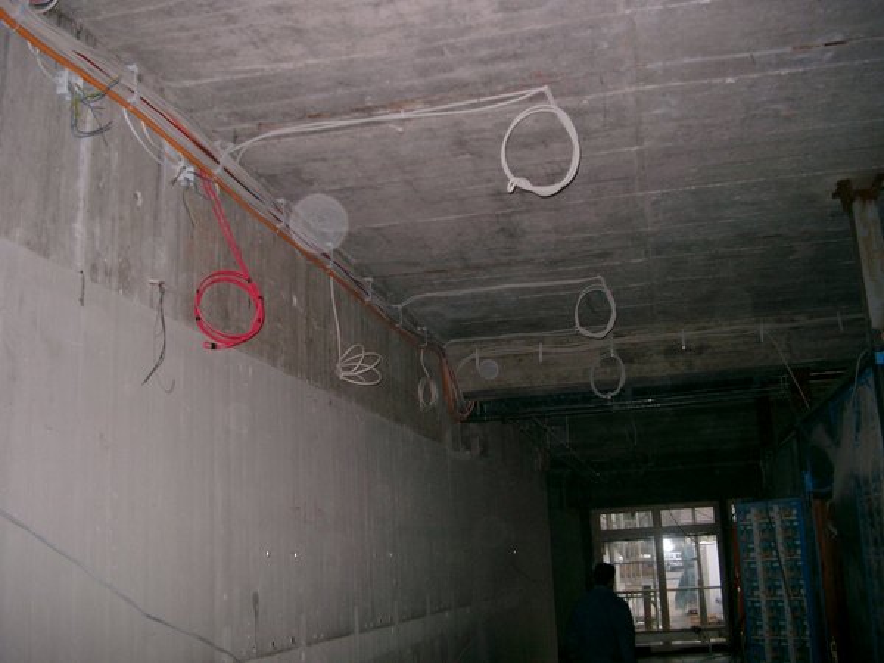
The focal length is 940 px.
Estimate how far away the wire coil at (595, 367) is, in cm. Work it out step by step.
Endpoints: (610, 349), (610, 401)
Physical size ≈ 36.9 cm
Apparent size = 401 - 349 = 52 px
Distance = focal length * physical size / apparent size = 940 * 36.9 / 52 = 667.0 cm
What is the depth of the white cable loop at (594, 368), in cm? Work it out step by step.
Endpoints: (609, 350), (609, 401)
Physical size ≈ 36.0 cm
Apparent size = 401 - 350 = 51 px
Distance = focal length * physical size / apparent size = 940 * 36.0 / 51 = 663.5 cm
